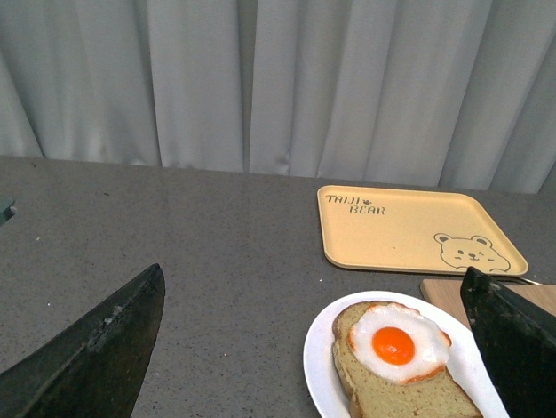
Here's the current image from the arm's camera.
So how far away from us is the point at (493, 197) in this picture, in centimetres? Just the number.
72.9
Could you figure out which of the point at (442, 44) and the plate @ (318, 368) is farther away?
point at (442, 44)
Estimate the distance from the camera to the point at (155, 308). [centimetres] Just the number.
9.2
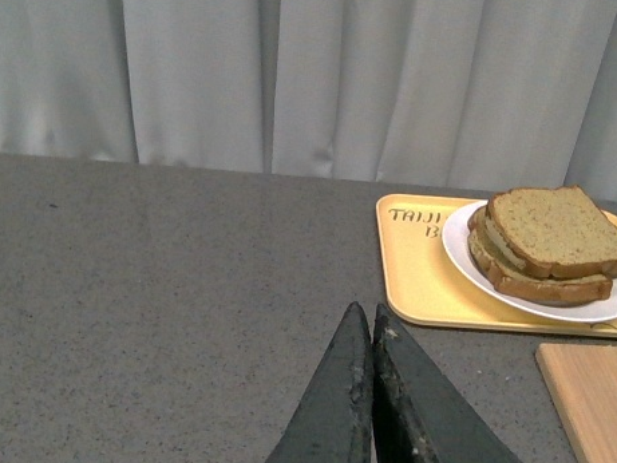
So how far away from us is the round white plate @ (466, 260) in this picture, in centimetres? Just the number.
55.2
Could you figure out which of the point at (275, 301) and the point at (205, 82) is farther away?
point at (205, 82)
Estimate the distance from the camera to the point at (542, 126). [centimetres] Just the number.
67.4
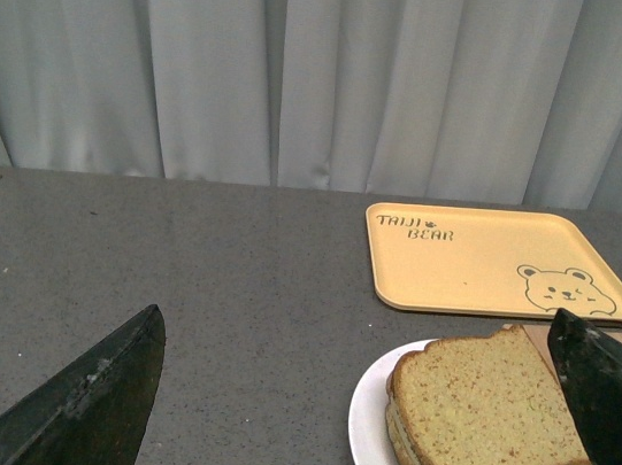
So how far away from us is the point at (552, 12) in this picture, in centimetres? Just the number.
58.2
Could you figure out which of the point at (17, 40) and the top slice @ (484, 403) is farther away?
point at (17, 40)
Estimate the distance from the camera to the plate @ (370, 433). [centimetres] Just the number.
35.6
